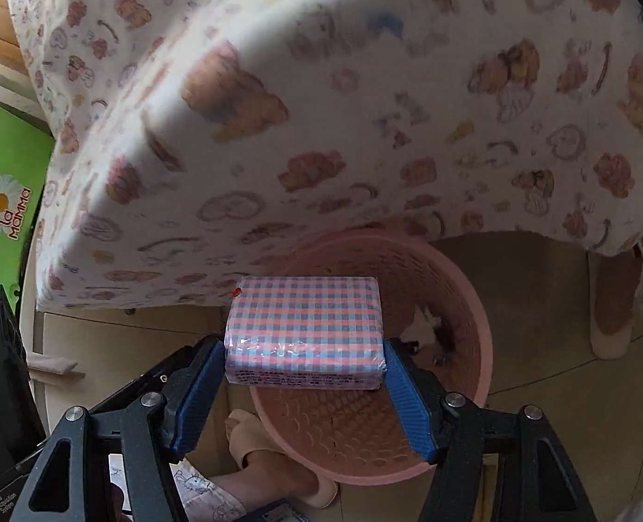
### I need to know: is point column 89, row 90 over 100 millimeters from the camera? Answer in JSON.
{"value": true}

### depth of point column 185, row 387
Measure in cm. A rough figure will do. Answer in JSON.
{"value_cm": 8}

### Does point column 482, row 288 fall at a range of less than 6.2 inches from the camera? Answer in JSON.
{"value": false}

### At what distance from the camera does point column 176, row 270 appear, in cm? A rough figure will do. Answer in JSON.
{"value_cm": 20}

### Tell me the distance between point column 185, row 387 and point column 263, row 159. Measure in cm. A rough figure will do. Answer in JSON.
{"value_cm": 9}

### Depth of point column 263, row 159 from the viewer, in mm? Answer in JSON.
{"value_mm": 108}

